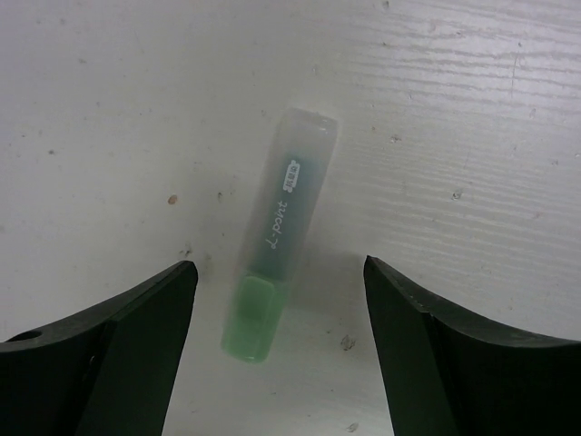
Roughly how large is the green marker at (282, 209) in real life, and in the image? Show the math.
Physical size ~ 12.0 cm
Edges: (237, 357), (313, 112)
Size in the image = sqrt((313 - 237)**2 + (357 - 112)**2) = 257 px
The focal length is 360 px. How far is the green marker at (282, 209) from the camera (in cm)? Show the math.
Depth = focal length * physical size / size in the image = 360 * 12.0 / 257 = 16.8 cm
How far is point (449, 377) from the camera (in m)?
0.07
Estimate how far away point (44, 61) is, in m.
0.17
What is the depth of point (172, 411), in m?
0.20
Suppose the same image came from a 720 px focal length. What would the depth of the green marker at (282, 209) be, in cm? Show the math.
Depth = focal length * physical size / size in the image = 720 * 12.0 / 257 = 33.6 cm
